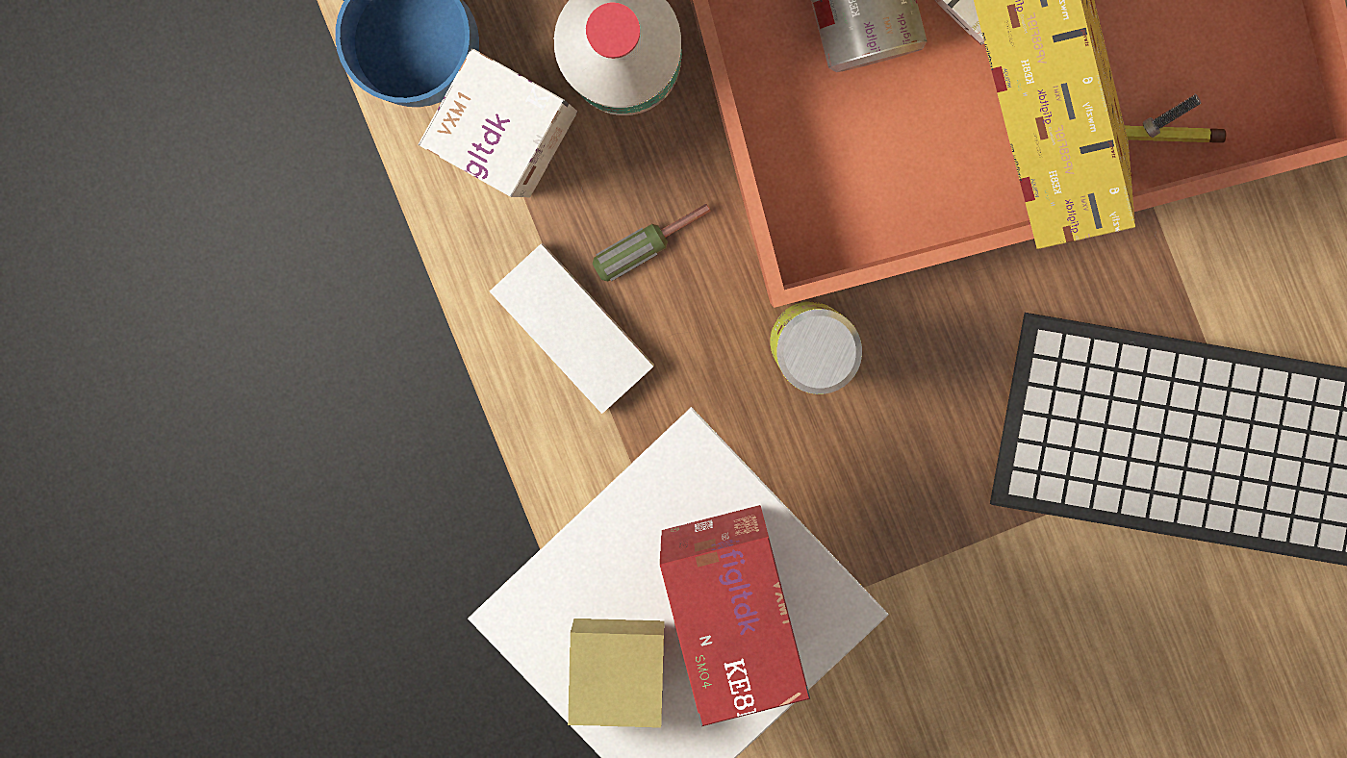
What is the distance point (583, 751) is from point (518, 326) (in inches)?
41.68

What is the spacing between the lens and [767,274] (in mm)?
1744

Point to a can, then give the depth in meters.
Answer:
(816,347), 1.688 meters

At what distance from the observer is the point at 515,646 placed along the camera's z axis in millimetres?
1654

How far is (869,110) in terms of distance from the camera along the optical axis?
1.809 metres

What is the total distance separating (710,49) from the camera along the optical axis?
5.693ft

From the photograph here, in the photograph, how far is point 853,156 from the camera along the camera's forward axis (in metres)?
1.811

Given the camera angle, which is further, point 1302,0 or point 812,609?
point 1302,0

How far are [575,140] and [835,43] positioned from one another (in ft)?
0.619

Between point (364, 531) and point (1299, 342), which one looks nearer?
point (1299, 342)

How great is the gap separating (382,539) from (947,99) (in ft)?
3.738

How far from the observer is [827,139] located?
1.810 m

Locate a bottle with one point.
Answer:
(619,52)

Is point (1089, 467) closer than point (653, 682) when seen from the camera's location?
No

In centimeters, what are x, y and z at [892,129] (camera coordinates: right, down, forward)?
(14.5, -16.6, 181.0)

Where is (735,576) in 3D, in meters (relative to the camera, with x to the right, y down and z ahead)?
(0.034, 0.108, 1.491)

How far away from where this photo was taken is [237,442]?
9.107 feet

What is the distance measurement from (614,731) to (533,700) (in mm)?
1146

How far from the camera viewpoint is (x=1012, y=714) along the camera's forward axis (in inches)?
72.40
